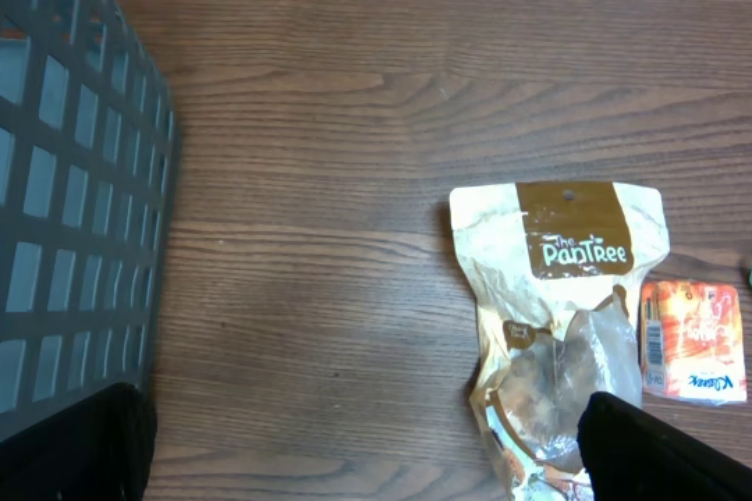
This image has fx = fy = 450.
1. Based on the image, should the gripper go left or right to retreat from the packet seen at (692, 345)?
left
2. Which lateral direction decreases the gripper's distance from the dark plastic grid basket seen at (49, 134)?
left
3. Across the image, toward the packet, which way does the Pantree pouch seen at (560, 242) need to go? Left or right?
right
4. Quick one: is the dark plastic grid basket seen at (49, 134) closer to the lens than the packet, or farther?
closer
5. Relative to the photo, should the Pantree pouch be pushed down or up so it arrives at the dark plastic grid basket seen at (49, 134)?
up
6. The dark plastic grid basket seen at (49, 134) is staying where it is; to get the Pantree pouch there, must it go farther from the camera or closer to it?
closer
